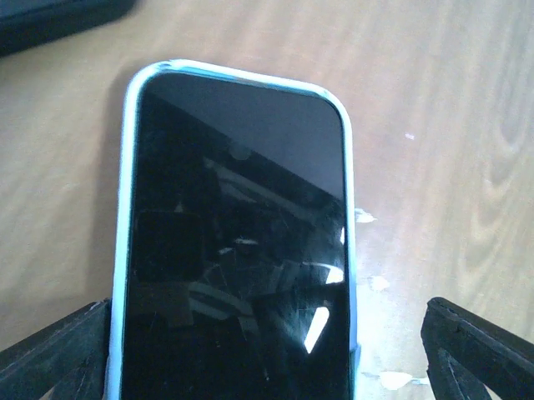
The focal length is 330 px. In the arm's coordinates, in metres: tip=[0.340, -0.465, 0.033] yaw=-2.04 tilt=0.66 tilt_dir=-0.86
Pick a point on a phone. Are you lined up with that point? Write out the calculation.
Phone: pixel (238, 250)
Going straight down, the gripper lands at: (259, 314)
Error right in the image ≈ -0.007 m
Error up in the image ≈ 0.021 m
Image right, in the arm's axes = (cos(yaw), sin(yaw)) = (cos(-2.04), sin(-2.04)) = (-0.452, -0.892)
Image up, in the arm's axes = (-sin(yaw), cos(yaw)) = (0.892, -0.452)
Move = error right · image right + error up · image up = -0.007 · (-0.452, -0.892) + 0.021 · (0.892, -0.452) = (0.022, -0.003) m
New position = tip + move = (0.340, -0.465) + (0.022, -0.003) = (0.362, -0.468) m
Length of the move = √(0.022² + (-0.003)²) = 0.022 m
Lined up (within 0.02 m)? 0.022 ≥ 0.02, so no
